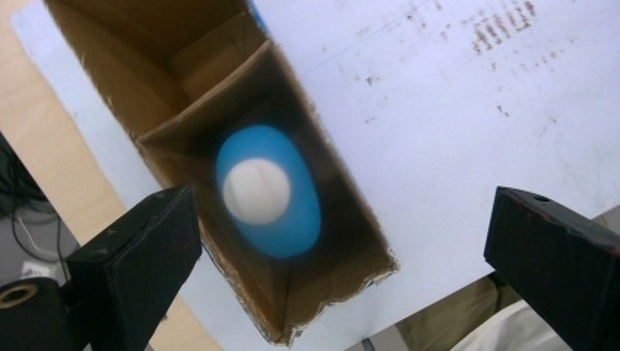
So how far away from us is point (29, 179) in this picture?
40.3 inches.
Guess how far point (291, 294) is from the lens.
Its depth is about 9.7 inches.
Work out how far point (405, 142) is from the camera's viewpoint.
Estimated at 13.4 inches.
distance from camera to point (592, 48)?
Close to 12.8 inches.
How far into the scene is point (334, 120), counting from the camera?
The camera is 13.3 inches from point (334, 120).
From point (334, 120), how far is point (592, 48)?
They're about 10.9 inches apart.
